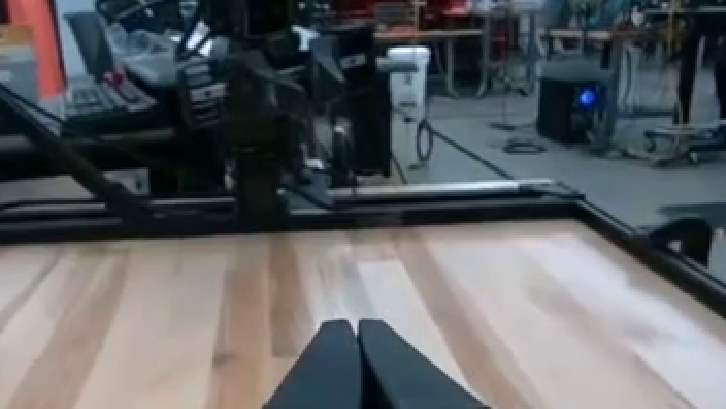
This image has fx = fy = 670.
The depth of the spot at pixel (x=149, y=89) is 113.5 centimetres.
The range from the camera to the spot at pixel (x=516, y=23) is 559.8 centimetres.
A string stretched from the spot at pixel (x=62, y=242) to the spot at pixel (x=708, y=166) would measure 468.6 centimetres.
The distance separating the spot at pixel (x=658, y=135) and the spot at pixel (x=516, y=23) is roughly 146.4 centimetres.
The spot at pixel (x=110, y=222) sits 79.1 centimetres from the camera.
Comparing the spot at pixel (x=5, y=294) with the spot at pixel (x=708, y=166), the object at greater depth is the spot at pixel (x=708, y=166).
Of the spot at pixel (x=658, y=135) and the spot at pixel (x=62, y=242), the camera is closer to the spot at pixel (x=62, y=242).
